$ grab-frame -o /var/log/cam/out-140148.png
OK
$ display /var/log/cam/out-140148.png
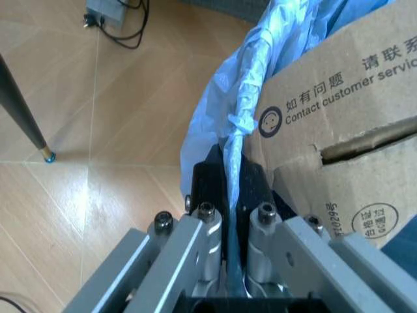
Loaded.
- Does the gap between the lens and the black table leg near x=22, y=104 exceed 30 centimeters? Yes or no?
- yes
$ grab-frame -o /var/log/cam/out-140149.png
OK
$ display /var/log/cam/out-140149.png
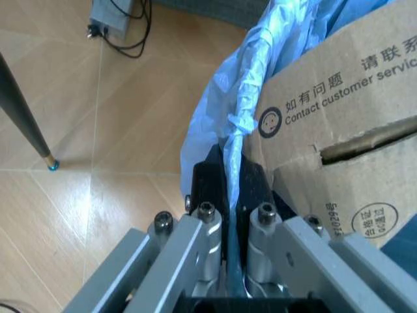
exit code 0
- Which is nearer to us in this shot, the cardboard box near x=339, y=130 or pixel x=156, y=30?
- the cardboard box near x=339, y=130
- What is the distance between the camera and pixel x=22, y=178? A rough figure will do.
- roughly 71 centimeters
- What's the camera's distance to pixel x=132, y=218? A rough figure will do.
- roughly 79 centimeters
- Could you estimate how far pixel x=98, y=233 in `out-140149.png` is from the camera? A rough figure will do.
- roughly 75 centimeters
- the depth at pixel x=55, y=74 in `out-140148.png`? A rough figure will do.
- roughly 79 centimeters
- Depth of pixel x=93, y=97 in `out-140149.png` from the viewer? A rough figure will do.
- roughly 83 centimeters
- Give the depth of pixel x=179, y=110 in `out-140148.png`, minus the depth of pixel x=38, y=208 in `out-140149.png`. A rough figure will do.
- 20 centimeters
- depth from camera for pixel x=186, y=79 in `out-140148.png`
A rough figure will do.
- roughly 94 centimeters
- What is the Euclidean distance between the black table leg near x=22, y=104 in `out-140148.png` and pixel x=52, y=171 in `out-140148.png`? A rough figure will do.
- roughly 30 centimeters
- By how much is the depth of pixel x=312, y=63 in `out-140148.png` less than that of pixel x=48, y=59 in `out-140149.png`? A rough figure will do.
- 68 centimeters
